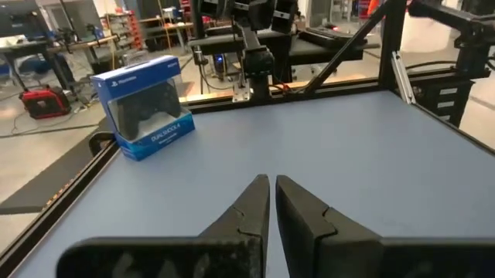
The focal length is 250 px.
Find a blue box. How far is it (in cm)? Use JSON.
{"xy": [150, 119], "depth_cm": 60.3}
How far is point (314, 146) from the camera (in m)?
0.556
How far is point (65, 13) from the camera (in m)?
3.479
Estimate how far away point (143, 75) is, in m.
0.539
